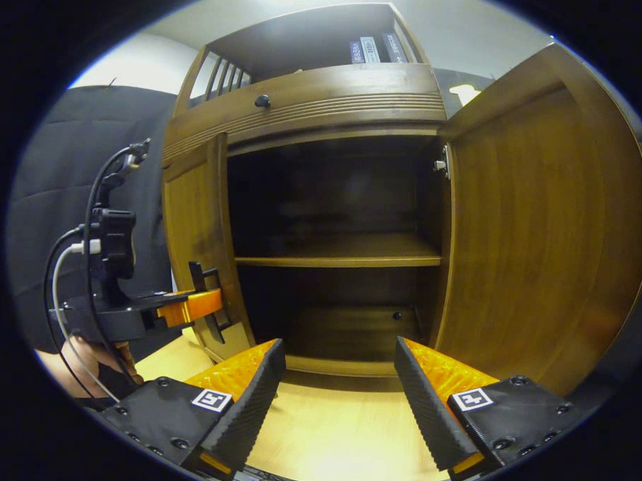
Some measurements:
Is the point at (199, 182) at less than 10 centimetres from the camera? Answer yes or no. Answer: no
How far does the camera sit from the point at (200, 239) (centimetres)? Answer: Somewhere near 31.2 centimetres.
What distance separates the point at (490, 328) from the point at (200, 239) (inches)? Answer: 15.4 inches or so.
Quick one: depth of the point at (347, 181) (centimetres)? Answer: Close to 62.6 centimetres.
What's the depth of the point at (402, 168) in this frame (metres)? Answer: Looks like 0.585 metres.
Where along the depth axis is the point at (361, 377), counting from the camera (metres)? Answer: Roughly 0.474 metres.
